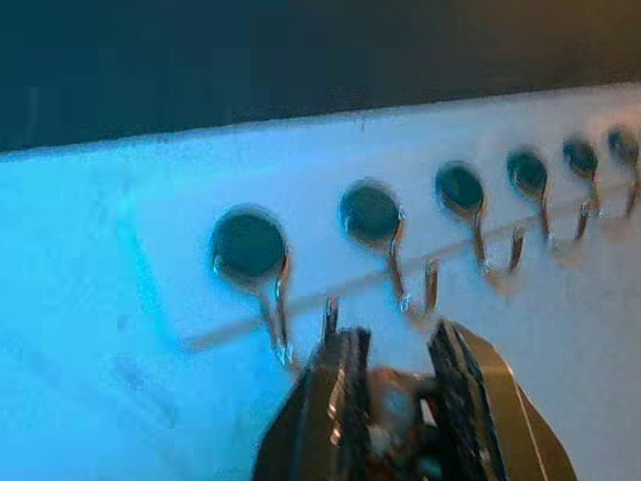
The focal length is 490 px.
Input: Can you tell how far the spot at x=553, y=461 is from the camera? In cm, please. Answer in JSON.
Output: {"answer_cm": 6.9}
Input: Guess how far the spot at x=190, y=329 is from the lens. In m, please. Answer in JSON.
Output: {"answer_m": 0.116}
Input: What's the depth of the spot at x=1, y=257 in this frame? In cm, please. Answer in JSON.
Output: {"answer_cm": 10.8}
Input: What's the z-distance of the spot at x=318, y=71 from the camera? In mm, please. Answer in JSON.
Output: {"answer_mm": 159}
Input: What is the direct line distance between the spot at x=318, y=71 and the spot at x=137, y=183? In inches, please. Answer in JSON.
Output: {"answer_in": 2.8}
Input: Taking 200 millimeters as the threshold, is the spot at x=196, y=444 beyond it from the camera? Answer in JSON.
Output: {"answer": false}
